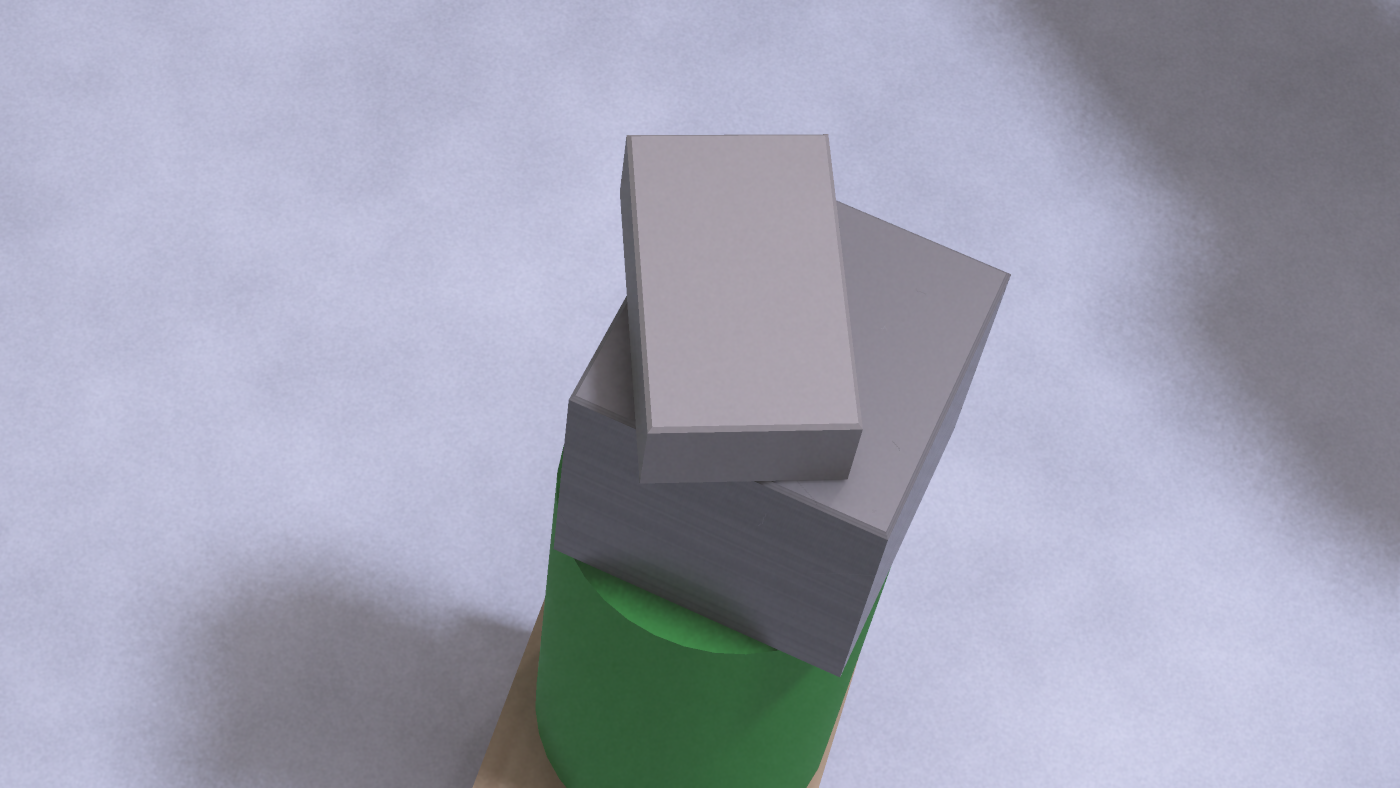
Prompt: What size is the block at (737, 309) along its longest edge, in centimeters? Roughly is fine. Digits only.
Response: 4

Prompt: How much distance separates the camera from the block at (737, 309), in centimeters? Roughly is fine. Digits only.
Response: 30

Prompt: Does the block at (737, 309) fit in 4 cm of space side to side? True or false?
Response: True

